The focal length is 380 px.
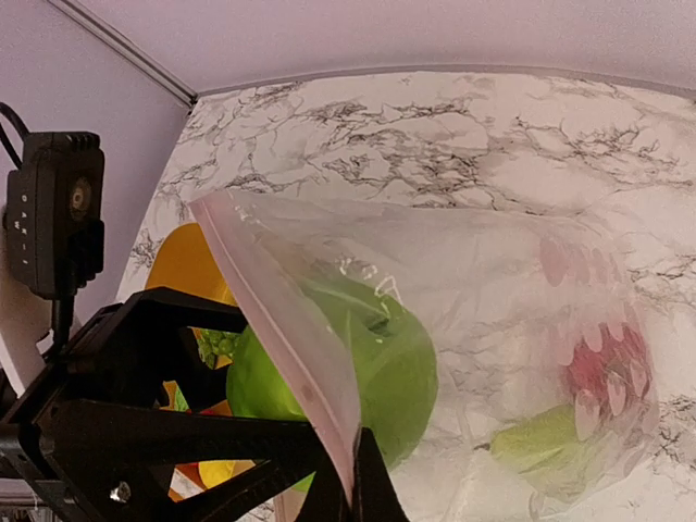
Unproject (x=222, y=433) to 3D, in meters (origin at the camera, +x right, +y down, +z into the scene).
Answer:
(-0.032, 0.049, 0.093)

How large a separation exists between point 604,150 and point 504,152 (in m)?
0.116

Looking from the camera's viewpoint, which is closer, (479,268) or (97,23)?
(479,268)

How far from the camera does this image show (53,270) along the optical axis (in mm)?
95

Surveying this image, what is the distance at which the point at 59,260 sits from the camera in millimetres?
98

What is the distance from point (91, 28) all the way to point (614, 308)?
3.077 ft

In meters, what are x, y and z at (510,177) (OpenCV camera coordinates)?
(0.183, -0.085, 0.366)

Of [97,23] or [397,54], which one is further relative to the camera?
[97,23]

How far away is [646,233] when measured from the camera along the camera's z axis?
0.919ft

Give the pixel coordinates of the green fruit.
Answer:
[375, 370]

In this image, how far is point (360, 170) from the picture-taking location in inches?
18.15

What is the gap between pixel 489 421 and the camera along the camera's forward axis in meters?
0.306

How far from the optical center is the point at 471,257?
335 millimetres

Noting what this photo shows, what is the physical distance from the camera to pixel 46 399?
0.310 ft

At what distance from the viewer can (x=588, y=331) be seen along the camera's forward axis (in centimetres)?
28.4

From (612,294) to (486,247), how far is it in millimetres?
133

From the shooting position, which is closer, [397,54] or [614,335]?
[614,335]

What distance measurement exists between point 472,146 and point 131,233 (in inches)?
27.19
